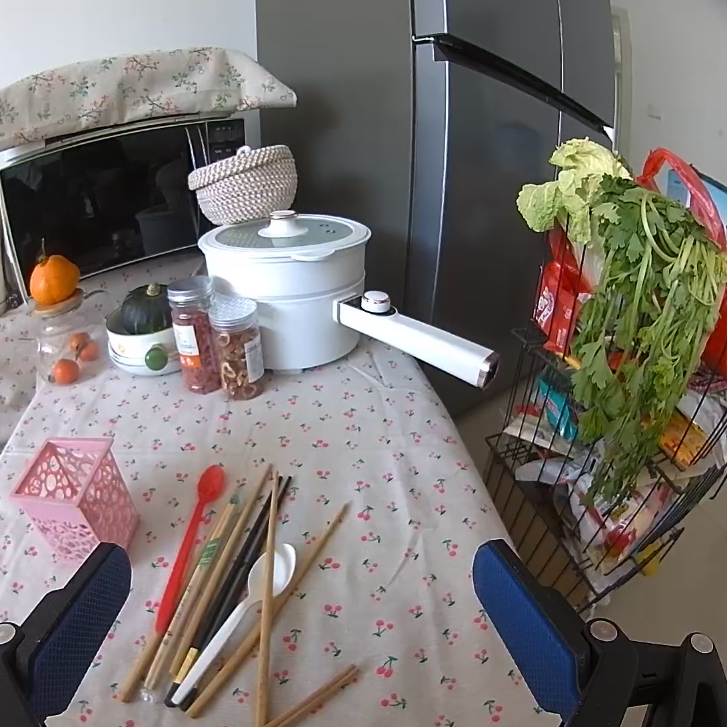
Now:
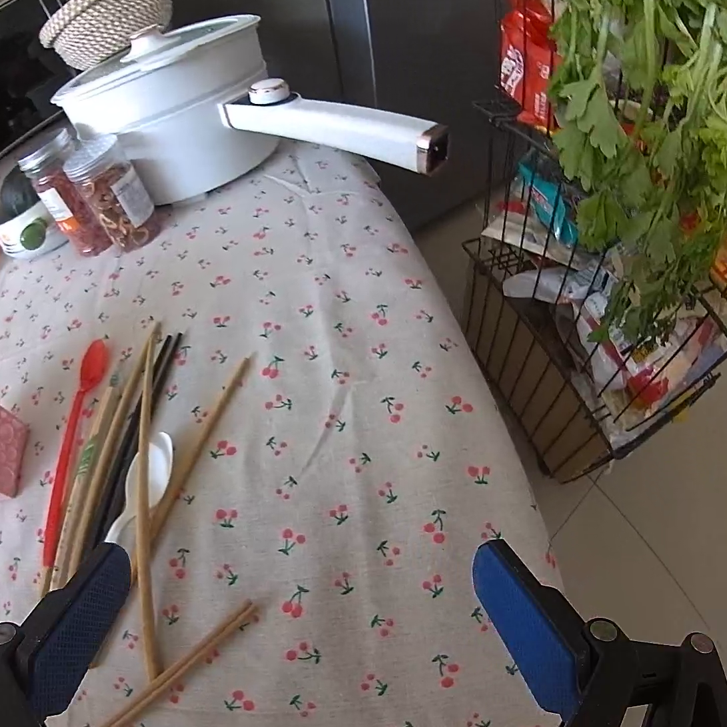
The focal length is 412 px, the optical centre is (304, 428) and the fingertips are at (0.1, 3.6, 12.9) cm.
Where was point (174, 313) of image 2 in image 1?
[283, 460]
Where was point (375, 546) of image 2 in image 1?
[441, 632]
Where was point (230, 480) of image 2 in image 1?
[334, 585]
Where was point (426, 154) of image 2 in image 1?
[485, 374]
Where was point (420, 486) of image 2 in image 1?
[470, 595]
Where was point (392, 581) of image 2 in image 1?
[453, 654]
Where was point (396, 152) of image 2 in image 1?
[462, 370]
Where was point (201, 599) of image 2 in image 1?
[310, 666]
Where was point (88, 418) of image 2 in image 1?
[207, 524]
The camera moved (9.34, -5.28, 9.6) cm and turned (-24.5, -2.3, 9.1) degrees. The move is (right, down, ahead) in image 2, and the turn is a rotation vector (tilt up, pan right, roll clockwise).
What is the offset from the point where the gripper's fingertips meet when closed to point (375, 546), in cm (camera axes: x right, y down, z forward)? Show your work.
In image 1: (441, 632)
Lens distortion: too large to triangulate
Estimated depth ≈ 21.5 cm
Right of the camera ≈ 3.8 cm
Down from the camera ≈ 6.4 cm
Offset = (right, down, depth) − fingertips = (3.8, 6.4, 21.5) − (0.1, 3.6, 12.9) = (3.7, 2.8, 8.6) cm
Would the fingertips close on that exact spot? no
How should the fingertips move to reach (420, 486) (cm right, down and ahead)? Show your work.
In image 1: (470, 595)
Lens distortion: too large to triangulate
Estimated depth ≈ 22.3 cm
Right of the camera ≈ 6.5 cm
Down from the camera ≈ 3.2 cm
Offset = (right, down, depth) − fingertips = (6.5, 3.2, 22.3) − (0.1, 3.6, 12.9) = (6.4, -0.4, 9.4) cm
Would the fingertips close on that exact spot? no
